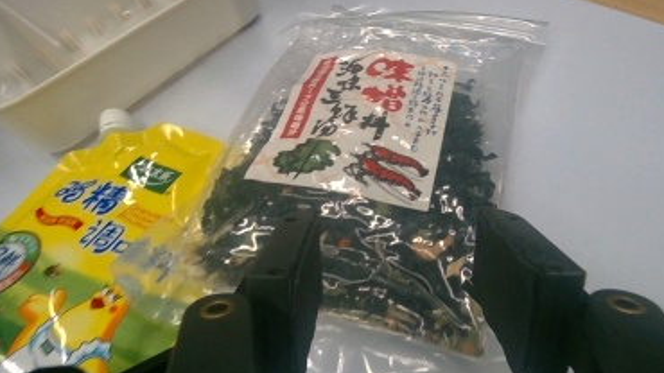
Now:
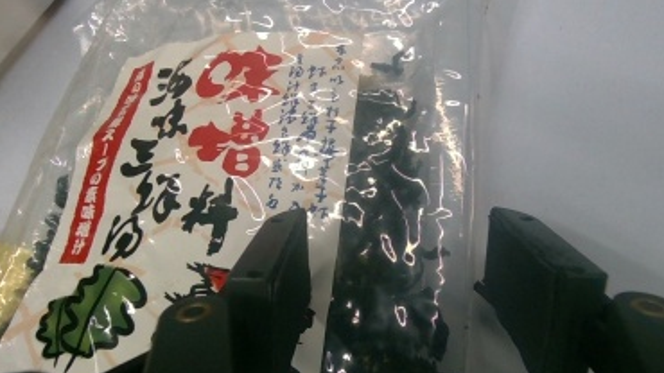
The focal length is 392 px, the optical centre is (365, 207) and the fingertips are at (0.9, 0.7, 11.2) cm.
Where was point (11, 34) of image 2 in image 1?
[223, 33]
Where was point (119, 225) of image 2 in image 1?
[321, 123]
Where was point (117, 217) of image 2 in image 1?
[319, 120]
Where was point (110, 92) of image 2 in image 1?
[307, 67]
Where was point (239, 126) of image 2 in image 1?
[390, 90]
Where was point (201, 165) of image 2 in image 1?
[369, 103]
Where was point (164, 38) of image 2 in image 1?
[340, 47]
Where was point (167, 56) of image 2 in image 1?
[345, 55]
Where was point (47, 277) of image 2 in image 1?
[273, 143]
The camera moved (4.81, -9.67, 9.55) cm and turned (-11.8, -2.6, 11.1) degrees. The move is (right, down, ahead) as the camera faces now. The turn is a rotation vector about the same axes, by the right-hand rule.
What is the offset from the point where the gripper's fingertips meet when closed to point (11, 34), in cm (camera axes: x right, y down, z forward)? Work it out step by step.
Same point in image 1: (223, 33)
Lens distortion: small
Corrected for the turn = (223, 33) rotated by (11.8, 2.6, -11.1) degrees = (186, -36)
Shift in x = 186 - 11 = 175 px
Pixels from centre = 186 - 365 = -179 px
Depth = (focal length × move right - pixels from centre × move ahead) / shift = (392 × 4.81 - (-179) × 9.55) / 175 = (1885.52 - (-1709.45)) / 175 = 3594.97 / 175 = 20.5 cm
Right of the camera ≈ -18.7 cm
Down from the camera ≈ -9.2 cm
From the fingertips = (right, down, depth) - fingertips = (-18.7, -9.2, 20.5) - (0.9, 0.7, 11.2) = (-19.6, -9.9, 9.3) cm
Is that point where the fingertips would close? no
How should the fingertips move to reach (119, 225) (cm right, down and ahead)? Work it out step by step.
Same point in image 1: (321, 123)
Lens distortion: small
Corrected for the turn = (321, 123) rotated by (11.8, 2.6, -11.1) degrees = (312, 44)
Shift in x = 312 - 119 = 193 px
Pixels from centre = 312 - 365 = -53 px
Depth = (focal length × move right - pixels from centre × move ahead) / shift = (392 × 4.81 - (-53) × 9.55) / 193 = (1885.52 - (-506.15)) / 193 = 2391.67 / 193 = 12.4 cm
Right of the camera = (x - centre x) × depth / focal length = (119 - 365) × 12.4 / 392 = -7.8 cm
Down from the camera = (y - centre y) × depth / focal length = (225 - 207) × 12.4 / 392 = 0.6 cm
From the fingertips = (right, down, depth) - fingertips = (-7.8, 0.6, 12.4) - (0.9, 0.7, 11.2) = (-8.7, -0.1, 1.2) cm
Is that point where the fingertips would close? no
